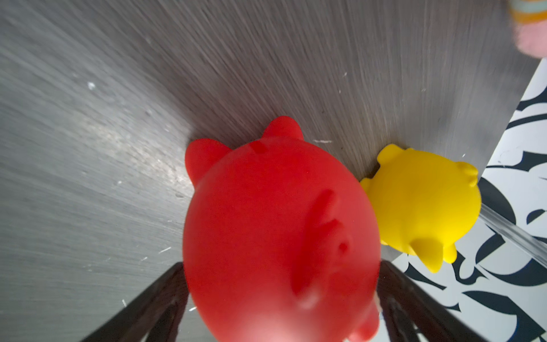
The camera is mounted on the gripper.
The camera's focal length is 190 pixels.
**Question:** How far is the yellow piggy bank at [422, 189] beyond where the jaws currently end, along the gripper axis?
**Answer:** 9.5 centimetres.

**Question:** Give the lateral move that would center the gripper on the yellow piggy bank at [422, 189].
**Answer:** 14.1 centimetres right.

